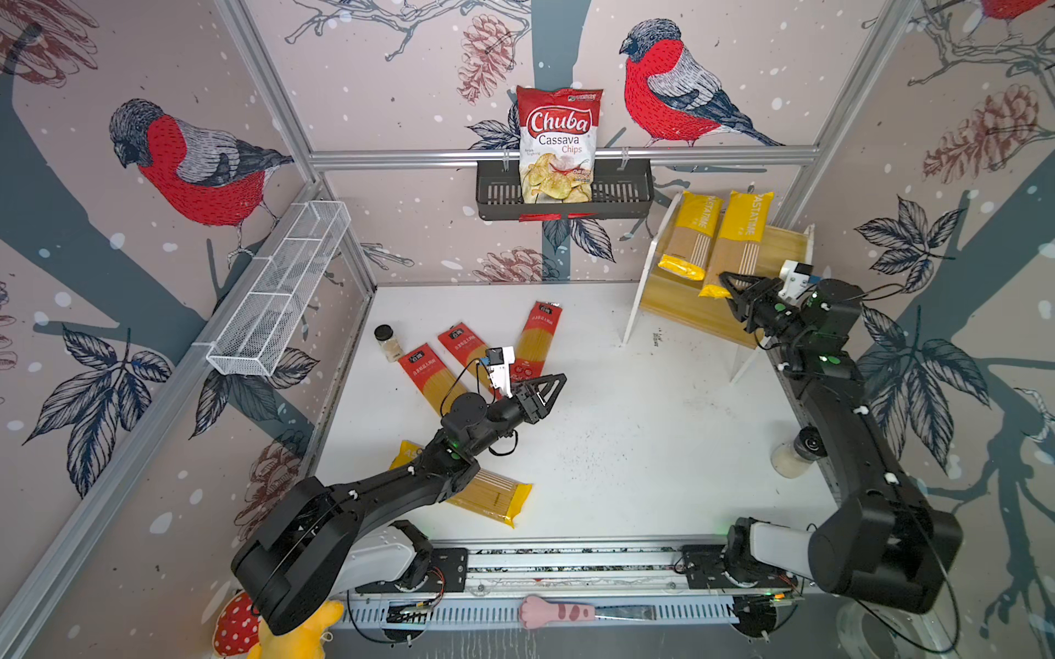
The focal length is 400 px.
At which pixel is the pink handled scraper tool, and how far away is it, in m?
(534, 612), 0.681 m
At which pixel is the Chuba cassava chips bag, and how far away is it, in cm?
(558, 127), 85.5 cm
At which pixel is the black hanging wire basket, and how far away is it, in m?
(622, 189), 0.959 m
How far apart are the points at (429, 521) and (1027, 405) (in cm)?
97.3
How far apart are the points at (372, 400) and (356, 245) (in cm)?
46.6
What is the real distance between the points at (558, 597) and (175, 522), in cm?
63.0
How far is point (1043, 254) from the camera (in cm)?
53.0
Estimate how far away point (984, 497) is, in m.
0.613
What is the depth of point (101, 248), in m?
0.535
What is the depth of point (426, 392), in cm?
98.4
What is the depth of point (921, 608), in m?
0.407
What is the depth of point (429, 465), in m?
0.601
